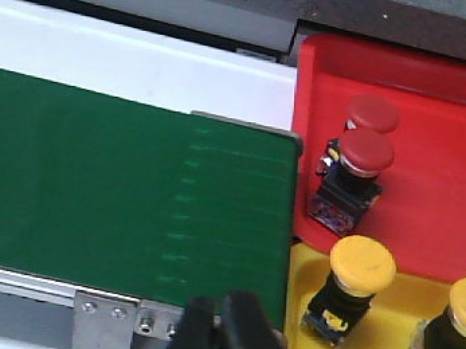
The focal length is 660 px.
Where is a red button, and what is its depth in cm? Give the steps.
Pixel: (372, 112)
Edges: (348, 107), (398, 118)
Apparent size = √((398 - 348)² + (118 - 107)²) = 51 px
Physical size ≈ 3.6 cm
Distance = focal length × physical size / apparent size = 660 × 3.6 / 51 = 46.6 cm
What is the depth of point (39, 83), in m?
0.436
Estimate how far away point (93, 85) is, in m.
0.553
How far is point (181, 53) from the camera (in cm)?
60.2
